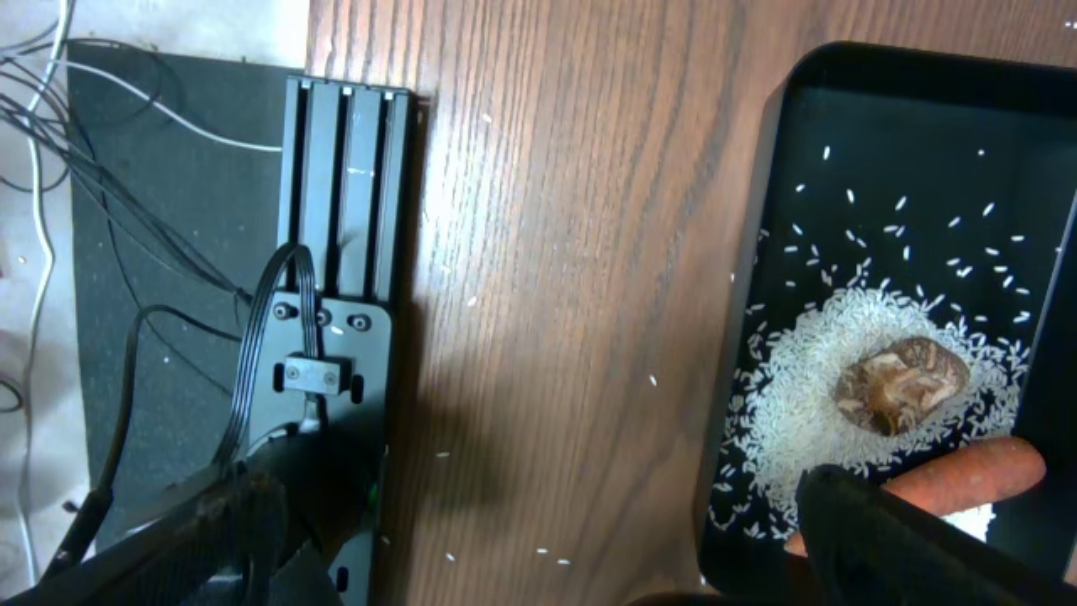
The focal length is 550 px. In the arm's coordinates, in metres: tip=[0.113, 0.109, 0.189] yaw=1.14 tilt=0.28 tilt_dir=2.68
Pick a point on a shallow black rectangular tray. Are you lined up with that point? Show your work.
Shallow black rectangular tray: pixel (948, 128)
Spot straight below the gripper: (539, 300)
Gap right in the image ≈ 0.205 m
Gap up in the image ≈ 0.091 m
Image right, in the arm's axes = (cos(yaw), sin(yaw)) = (cos(1.14), sin(1.14)) = (0.418, 0.909)
Image up, in the arm's axes = (-sin(yaw), cos(yaw)) = (-0.909, 0.418)
Move = gap right * image right + gap up * image up = 0.205 * (0.418, 0.909) + 0.091 * (-0.909, 0.418) = (0.003, 0.224) m
Target = tip + move = (0.113, 0.109) + (0.003, 0.224) = (0.116, 0.333) m
Length of the move = sqrt(0.003^2 + 0.224^2) = 0.224 m
Lined up (within 0.02 m)? 0.224 >= 0.02, so no
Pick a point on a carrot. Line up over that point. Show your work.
Carrot: pixel (993, 470)
Spot straight below the gripper: (539, 300)
Gap right in the image ≈ 0.233 m
Gap up in the image ≈ -0.081 m
Image right, in the arm's axes = (cos(yaw), sin(yaw)) = (cos(1.14), sin(1.14)) = (0.418, 0.909)
Image up, in the arm's axes = (-sin(yaw), cos(yaw)) = (-0.909, 0.418)
Move = gap right * image right + gap up * image up = 0.233 * (0.418, 0.909) + (-0.081) * (-0.909, 0.418) = (0.171, 0.178) m
Target = tip + move = (0.113, 0.109) + (0.171, 0.178) = (0.284, 0.287) m
Length of the move = sqrt(0.171^2 + 0.178^2) = 0.247 m
Lined up before moving (within 0.02 m)? 0.247 >= 0.02, so no
